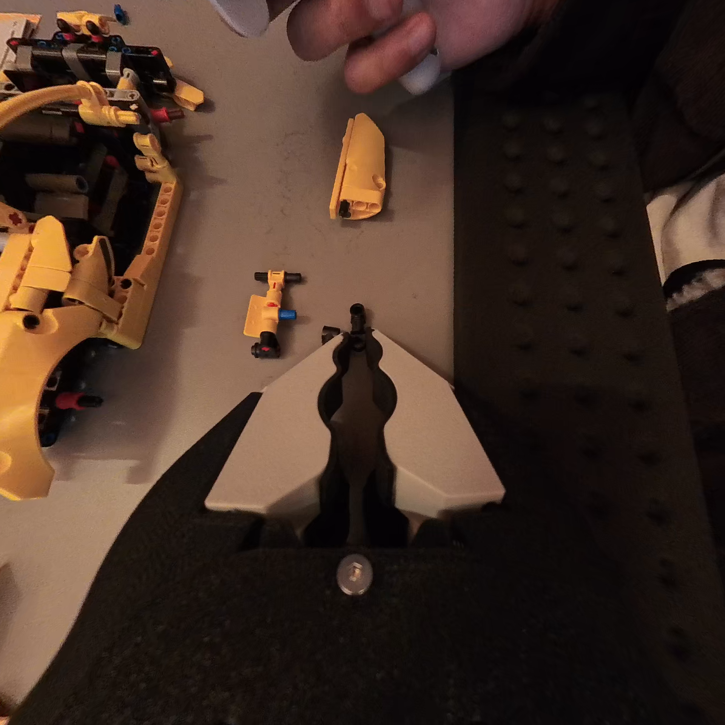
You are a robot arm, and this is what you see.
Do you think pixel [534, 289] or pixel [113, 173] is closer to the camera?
From the camera's viewpoint, the closer of pixel [534, 289] and pixel [113, 173] is pixel [534, 289].

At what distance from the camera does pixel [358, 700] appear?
The distance from the camera to pixel [358, 700] is 38 millimeters.

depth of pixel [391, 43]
The camera depth at pixel [391, 43] is 137 millimeters.

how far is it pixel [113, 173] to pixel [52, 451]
The estimated distance from pixel [52, 451] to pixel [113, 173] is 147 millimeters.

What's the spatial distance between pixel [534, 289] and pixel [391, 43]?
The distance separating pixel [534, 289] and pixel [391, 43] is roughly 129 millimeters.

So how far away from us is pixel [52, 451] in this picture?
The estimated depth of pixel [52, 451] from the camera is 139 millimeters.

